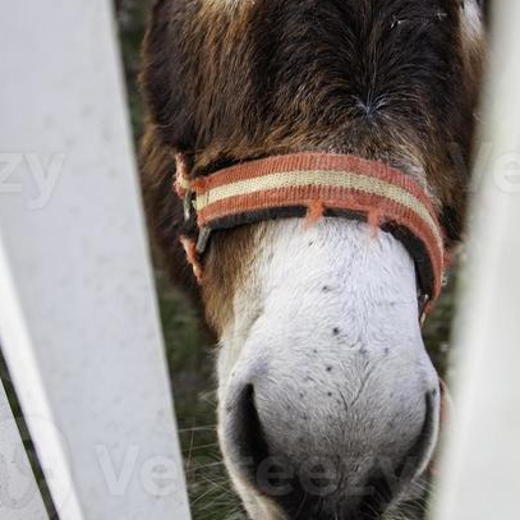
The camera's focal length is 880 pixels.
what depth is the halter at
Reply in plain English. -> The distance from the camera to the halter comes out to 48.8 cm.
